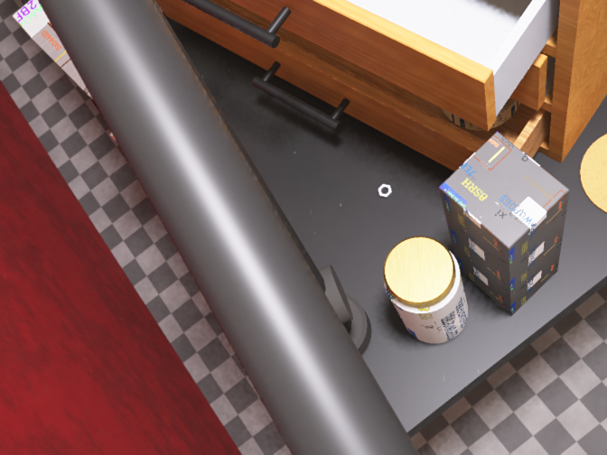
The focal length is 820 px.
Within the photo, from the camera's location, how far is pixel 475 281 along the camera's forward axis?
0.816 meters

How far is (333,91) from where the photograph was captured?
871 mm

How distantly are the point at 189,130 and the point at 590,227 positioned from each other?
60.6 centimetres

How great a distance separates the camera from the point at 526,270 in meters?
0.706

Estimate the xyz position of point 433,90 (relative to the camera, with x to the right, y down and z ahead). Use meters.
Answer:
(0.102, -0.108, 0.646)

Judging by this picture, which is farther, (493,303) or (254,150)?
(254,150)

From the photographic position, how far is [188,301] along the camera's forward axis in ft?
5.711

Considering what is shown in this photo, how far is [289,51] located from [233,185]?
1.895 ft

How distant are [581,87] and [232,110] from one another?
1.322ft

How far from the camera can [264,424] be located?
5.290 ft

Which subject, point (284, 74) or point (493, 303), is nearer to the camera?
point (493, 303)

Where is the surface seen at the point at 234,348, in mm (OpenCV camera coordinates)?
(-26, 45, 306)

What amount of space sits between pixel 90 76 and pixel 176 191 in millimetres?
60

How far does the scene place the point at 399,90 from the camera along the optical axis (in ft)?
2.954

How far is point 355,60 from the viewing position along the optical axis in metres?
0.691

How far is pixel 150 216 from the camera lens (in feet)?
6.012
